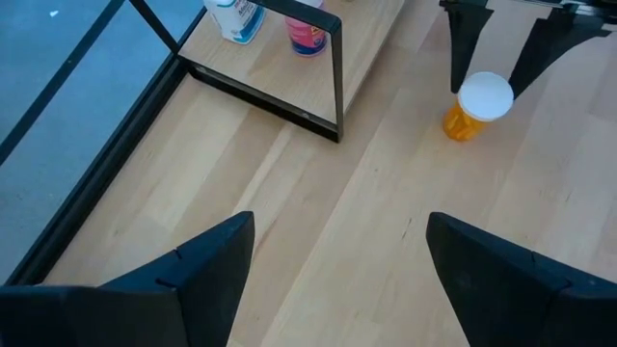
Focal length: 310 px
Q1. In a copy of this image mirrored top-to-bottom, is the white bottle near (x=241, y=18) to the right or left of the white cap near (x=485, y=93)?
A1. left

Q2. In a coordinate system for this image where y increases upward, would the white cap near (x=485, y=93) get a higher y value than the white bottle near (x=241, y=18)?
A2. no

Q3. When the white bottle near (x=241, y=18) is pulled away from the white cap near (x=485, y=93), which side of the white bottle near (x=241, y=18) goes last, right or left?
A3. right

